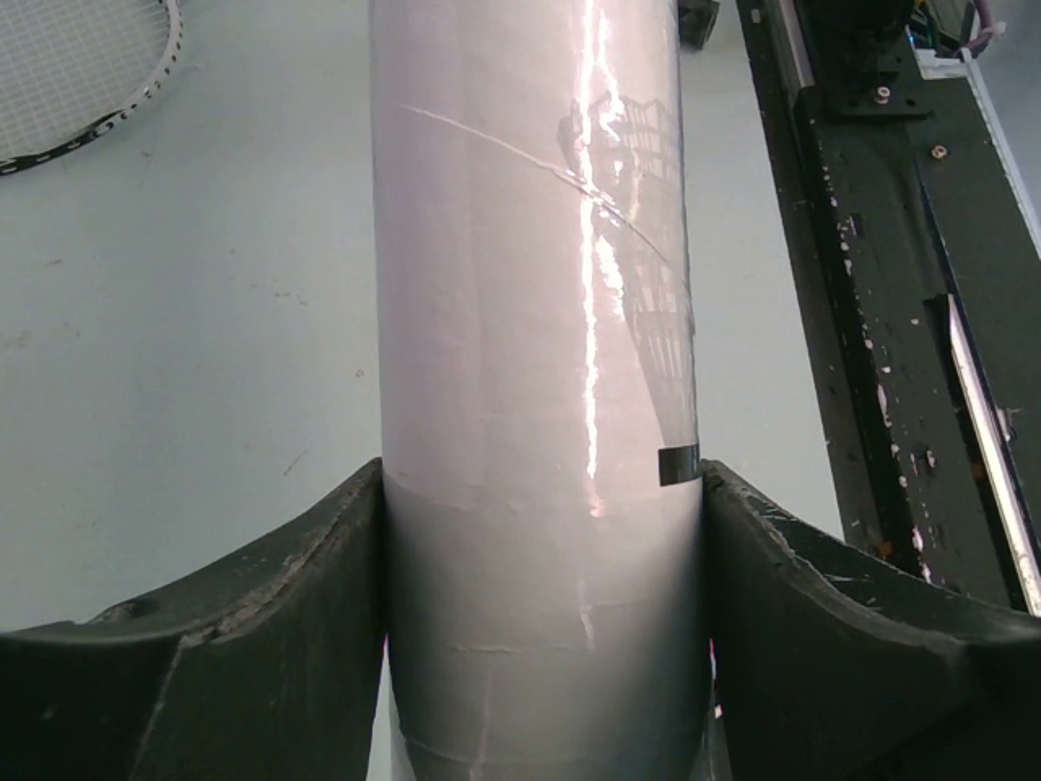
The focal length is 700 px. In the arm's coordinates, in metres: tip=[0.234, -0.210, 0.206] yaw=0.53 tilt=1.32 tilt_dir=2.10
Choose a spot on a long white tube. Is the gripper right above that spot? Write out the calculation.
Long white tube: pixel (527, 187)
Spot straight below the gripper: (551, 476)
Error right in the picture ≈ -0.003 m
Error up in the picture ≈ 0.027 m
Picture right, in the arm's axes = (cos(yaw), sin(yaw)) = (cos(0.53), sin(0.53)) = (0.863, 0.506)
Picture up, in the arm's axes = (-sin(yaw), cos(yaw)) = (-0.506, 0.863)
Move = error right · picture right + error up · picture up = -0.003 · (0.863, 0.506) + 0.027 · (-0.506, 0.863) = (-0.016, 0.022) m
New position = tip + move = (0.234, -0.210) + (-0.016, 0.022) = (0.218, -0.188) m
Length of the move = √((-0.016)² + 0.022²) = 0.027 m
Lined up (within 0.02 m)? 0.027 ≥ 0.02, so no
